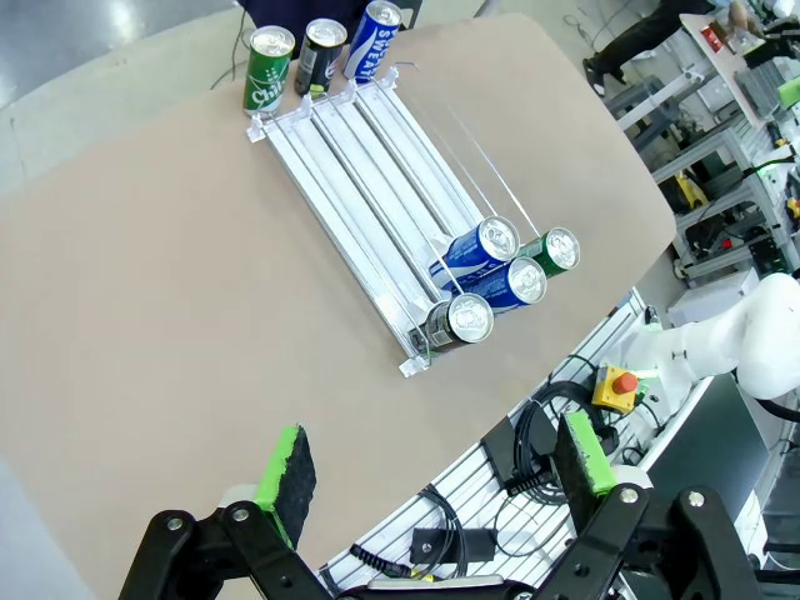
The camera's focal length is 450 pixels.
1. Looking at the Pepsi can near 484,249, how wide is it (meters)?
~0.047 meters
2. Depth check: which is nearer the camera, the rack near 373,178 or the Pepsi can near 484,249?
The Pepsi can
